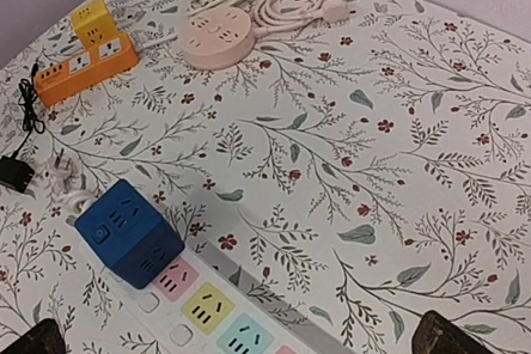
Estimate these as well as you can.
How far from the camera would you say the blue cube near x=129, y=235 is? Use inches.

11.7 in

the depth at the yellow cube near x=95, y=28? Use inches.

22.8 in

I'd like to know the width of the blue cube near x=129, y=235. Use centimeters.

8.0 cm

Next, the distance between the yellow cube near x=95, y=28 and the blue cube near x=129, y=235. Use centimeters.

39.0 cm

